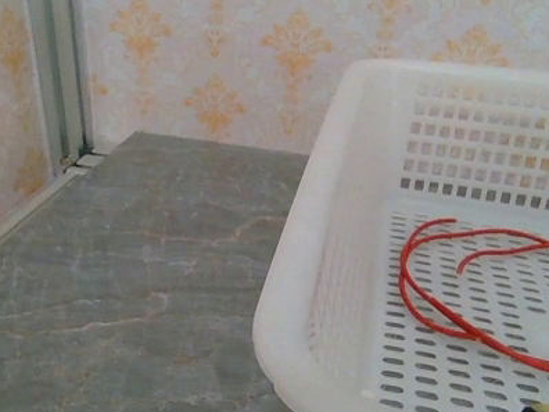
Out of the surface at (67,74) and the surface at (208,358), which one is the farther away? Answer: the surface at (67,74)
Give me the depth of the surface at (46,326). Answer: 283 mm
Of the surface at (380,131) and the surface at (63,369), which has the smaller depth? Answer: the surface at (63,369)
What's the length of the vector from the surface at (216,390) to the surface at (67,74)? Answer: 365 mm
